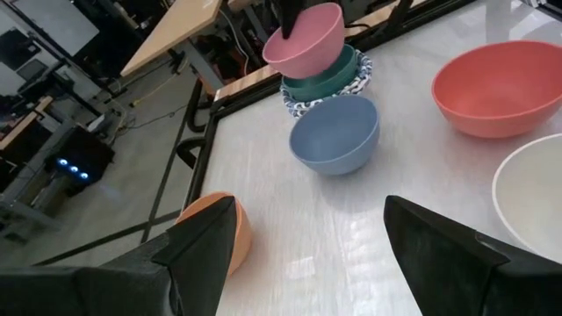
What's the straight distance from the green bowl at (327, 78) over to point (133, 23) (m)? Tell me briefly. It's about 3.68 meters.
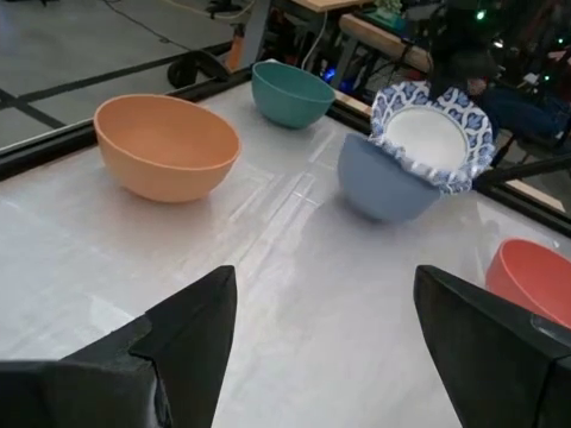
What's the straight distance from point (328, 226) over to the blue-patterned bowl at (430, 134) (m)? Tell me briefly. It's about 0.20 meters.
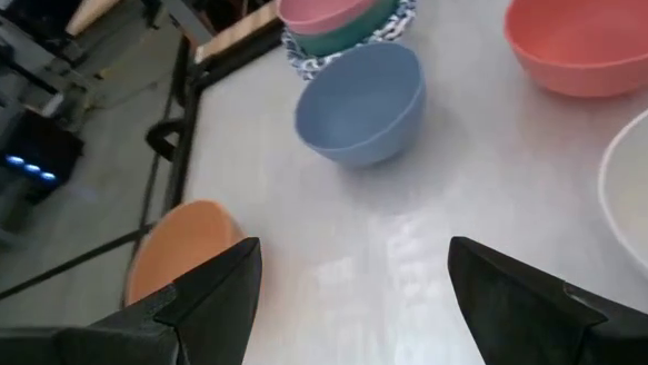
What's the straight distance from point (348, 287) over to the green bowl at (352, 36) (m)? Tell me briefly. It's about 0.29 meters.
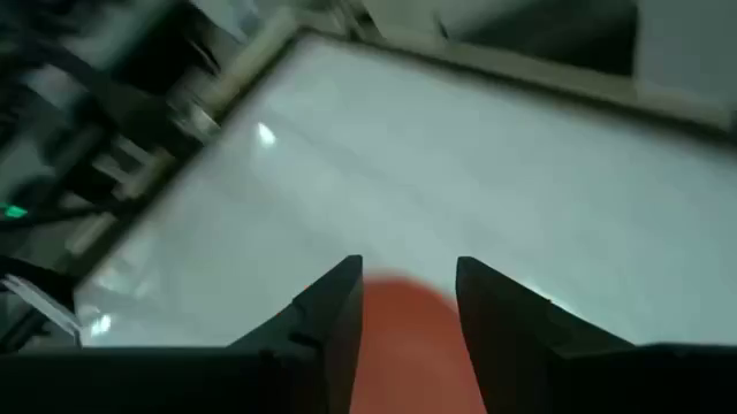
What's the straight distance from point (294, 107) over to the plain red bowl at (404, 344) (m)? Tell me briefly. It's about 0.47 meters.
